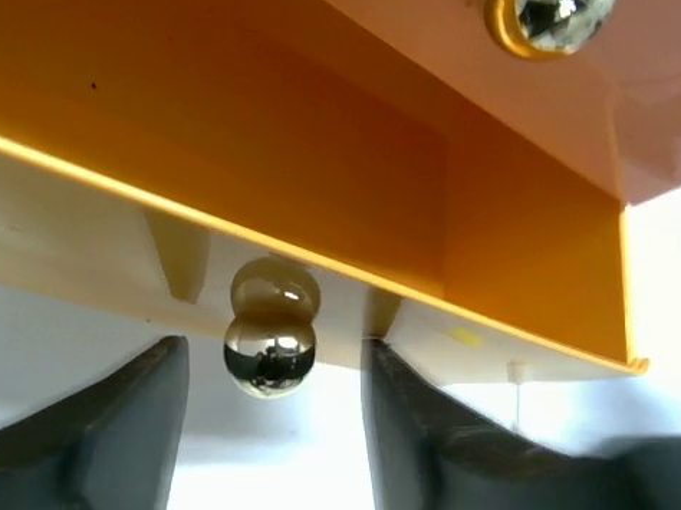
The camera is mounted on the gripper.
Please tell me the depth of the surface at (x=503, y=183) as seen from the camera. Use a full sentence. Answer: The range from the camera to the surface at (x=503, y=183) is 22.8 centimetres.
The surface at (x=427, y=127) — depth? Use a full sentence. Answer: Looking through the camera, the surface at (x=427, y=127) is about 25.3 centimetres away.
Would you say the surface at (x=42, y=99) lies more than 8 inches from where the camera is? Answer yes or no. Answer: No
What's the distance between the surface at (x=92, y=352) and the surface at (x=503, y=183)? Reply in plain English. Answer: Straight-line distance, the surface at (x=92, y=352) to the surface at (x=503, y=183): 18.7 centimetres.
